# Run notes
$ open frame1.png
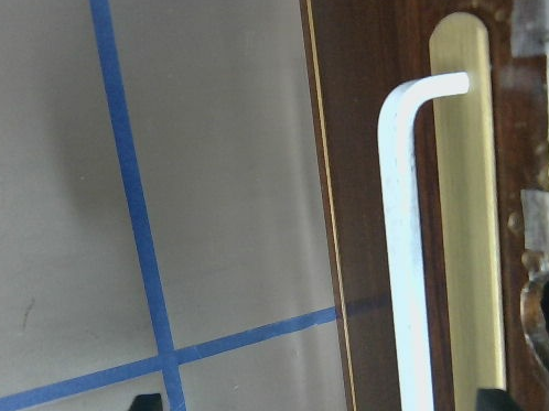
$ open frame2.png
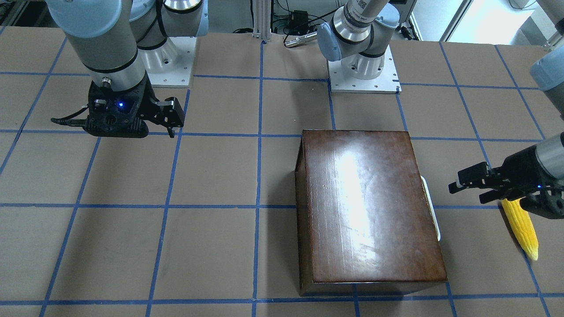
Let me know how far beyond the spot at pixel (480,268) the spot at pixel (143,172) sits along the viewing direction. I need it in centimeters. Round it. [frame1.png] 11
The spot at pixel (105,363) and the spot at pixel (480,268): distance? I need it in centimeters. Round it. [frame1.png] 23
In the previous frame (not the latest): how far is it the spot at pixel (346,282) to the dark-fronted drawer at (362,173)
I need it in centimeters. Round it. 8
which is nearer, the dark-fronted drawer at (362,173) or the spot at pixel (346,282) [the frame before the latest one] dark-fronted drawer at (362,173)
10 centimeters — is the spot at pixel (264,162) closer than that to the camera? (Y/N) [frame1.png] N.
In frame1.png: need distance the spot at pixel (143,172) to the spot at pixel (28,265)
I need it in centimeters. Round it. 8
